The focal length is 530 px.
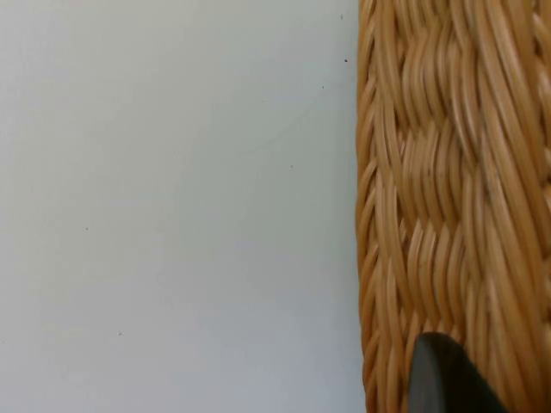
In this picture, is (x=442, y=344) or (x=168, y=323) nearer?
(x=442, y=344)

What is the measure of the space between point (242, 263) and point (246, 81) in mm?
97

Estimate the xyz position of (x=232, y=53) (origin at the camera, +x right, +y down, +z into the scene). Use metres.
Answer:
(-0.024, -0.085, 0.277)

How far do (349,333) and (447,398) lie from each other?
0.740 ft

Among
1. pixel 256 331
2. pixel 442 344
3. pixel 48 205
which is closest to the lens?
pixel 442 344

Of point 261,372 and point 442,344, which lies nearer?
point 442,344

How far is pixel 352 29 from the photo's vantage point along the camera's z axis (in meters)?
0.309

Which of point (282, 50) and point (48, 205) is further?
point (282, 50)

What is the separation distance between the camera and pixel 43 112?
0.782 feet

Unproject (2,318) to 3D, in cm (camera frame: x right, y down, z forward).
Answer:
(-12.0, 4.5, 23.1)

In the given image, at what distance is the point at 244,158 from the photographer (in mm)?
280

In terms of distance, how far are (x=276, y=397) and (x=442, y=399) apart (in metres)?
0.214

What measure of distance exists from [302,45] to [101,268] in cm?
16.1

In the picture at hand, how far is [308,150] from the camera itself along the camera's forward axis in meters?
0.297

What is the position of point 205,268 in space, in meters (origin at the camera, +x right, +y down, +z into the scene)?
(-0.038, 0.027, 0.271)

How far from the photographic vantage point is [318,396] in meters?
0.300

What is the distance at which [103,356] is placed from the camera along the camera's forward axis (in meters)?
0.250

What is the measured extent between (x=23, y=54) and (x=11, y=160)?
0.155ft

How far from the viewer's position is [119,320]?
25.2 centimetres

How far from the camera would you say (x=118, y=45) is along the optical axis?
253 mm

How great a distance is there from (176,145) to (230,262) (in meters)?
0.066

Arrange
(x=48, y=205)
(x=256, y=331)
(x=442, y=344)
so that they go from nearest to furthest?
(x=442, y=344), (x=48, y=205), (x=256, y=331)

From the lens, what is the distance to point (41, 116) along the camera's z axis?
0.238m
